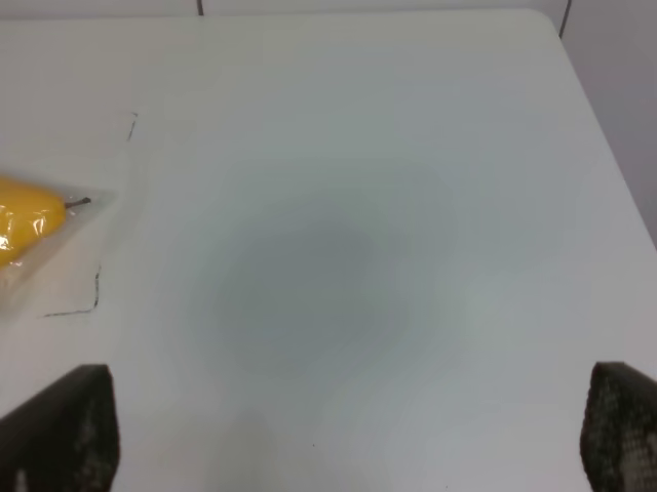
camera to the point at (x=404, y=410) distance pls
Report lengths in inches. 14.9 inches.
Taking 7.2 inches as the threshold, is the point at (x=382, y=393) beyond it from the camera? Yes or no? Yes.
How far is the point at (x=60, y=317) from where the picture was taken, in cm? 43.4 centimetres.
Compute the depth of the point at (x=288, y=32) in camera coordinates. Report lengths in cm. 66.1 centimetres.
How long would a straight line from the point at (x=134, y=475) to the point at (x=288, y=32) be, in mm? 475 millimetres.
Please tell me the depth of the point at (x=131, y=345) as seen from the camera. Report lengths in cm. 41.6 centimetres.
